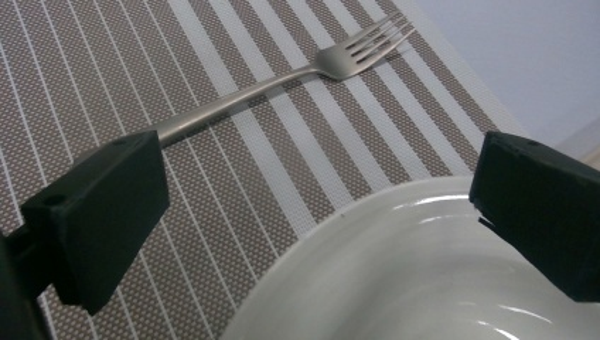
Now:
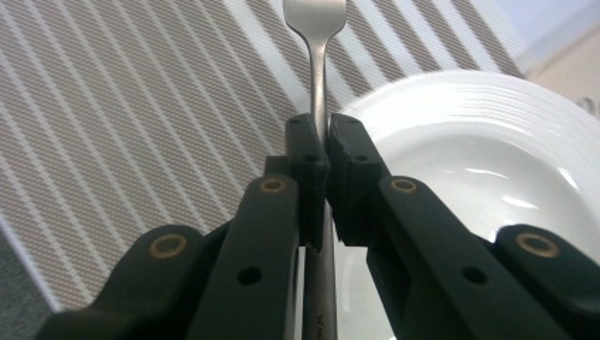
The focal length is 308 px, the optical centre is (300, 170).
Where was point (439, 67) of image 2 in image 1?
[447, 168]
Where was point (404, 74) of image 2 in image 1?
[406, 173]
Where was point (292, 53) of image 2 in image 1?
[280, 141]
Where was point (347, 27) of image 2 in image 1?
[344, 119]
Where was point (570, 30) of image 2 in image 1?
[589, 140]
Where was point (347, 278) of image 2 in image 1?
out of view
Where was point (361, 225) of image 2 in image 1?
out of view
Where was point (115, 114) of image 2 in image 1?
hidden
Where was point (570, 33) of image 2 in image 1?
[590, 142]
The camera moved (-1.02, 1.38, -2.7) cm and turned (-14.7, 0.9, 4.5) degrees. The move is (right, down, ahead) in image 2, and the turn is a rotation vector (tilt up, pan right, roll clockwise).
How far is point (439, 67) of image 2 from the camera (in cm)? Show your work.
Match in image 1: (447, 168)
Lens distortion: small
With the camera's turn undone = (447, 168) rotated by (14.7, -0.9, -4.5) degrees = (443, 75)
Disparity in y = 75 - 67 = 8 px, too small to triangulate
Estimated depth ≈ 18.5 cm
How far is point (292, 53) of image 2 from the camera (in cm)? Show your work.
Match in image 1: (280, 141)
Lens distortion: small
With the camera's turn undone = (280, 141) rotated by (14.7, -0.9, -4.5) degrees = (268, 59)
Disparity in x = 268 - 292 = -24 px
Pixels from centre = 268 - 300 = -32 px
Depth = (focal length * move right - pixels from centre * move ahead) / disparity = (308 * (-1.02) - (-32) * (-2.7)) / (-24) = (-314.16 - 86.4) / (-24) = -400.56 / (-24) = 16.7 cm
